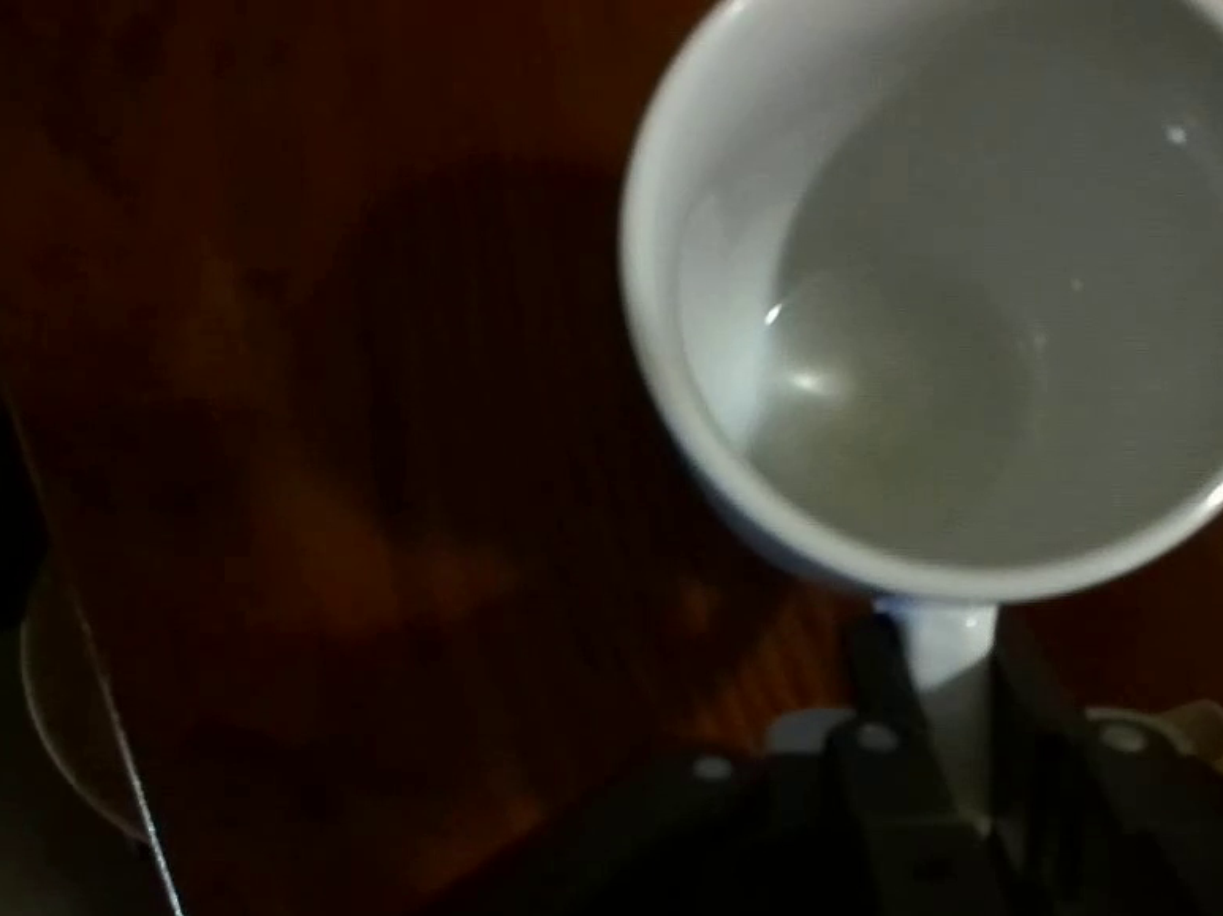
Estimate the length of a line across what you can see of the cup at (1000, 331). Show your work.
True size: about 8.4 cm
Edges: (668, 69), (1222, 506)
Size in the image = sqrt((1222 - 668)^2 + (506 - 69)^2) = 706 px
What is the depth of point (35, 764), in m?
1.10
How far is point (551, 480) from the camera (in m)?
0.27
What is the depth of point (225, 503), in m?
0.28
